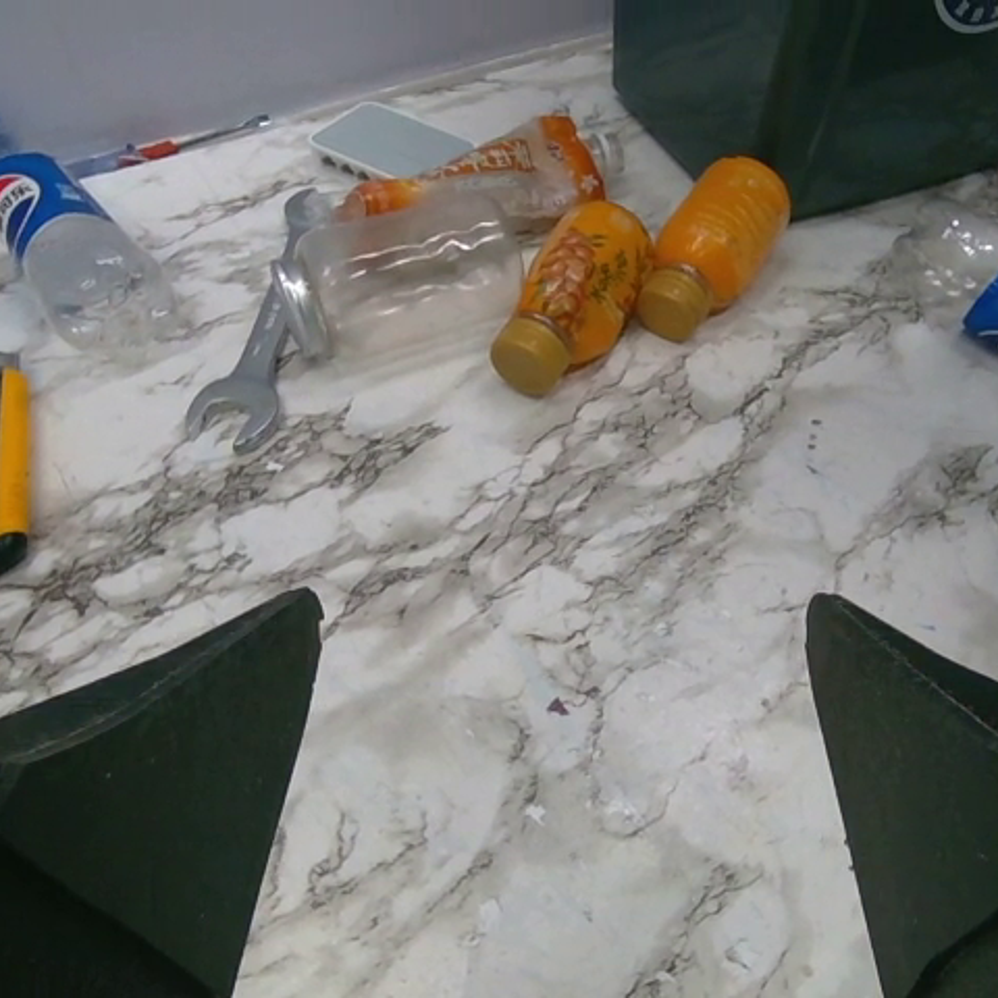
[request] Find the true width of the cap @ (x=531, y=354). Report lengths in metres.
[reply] around 0.040 m
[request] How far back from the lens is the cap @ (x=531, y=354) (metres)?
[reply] around 0.433 m
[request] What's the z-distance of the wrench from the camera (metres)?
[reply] around 0.441 m
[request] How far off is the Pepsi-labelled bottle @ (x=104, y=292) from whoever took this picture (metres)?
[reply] around 0.414 m
